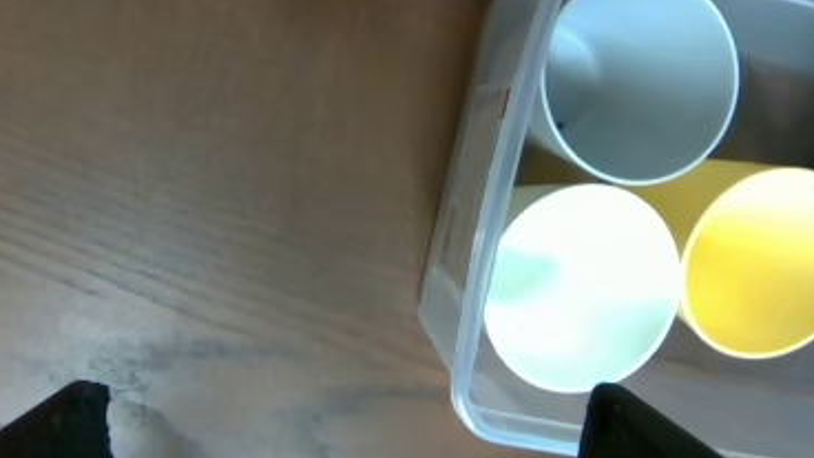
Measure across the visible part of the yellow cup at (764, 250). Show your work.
Actual size ≈ 7.5 cm
Edges: (732, 161), (800, 346)
Size in the image = √((800 − 732)² + (346 − 161)²) = 197 px
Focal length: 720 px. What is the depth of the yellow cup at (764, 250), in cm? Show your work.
Distance = focal length × actual size ÷ size in the image = 720 × 7.5 ÷ 197 = 27.4 cm
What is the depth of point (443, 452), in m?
0.357
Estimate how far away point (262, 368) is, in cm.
33.9
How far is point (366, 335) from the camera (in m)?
0.345
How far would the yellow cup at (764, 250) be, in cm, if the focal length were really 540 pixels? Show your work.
Distance = focal length × actual size ÷ size in the image = 540 × 7.5 ÷ 197 = 20.6 cm
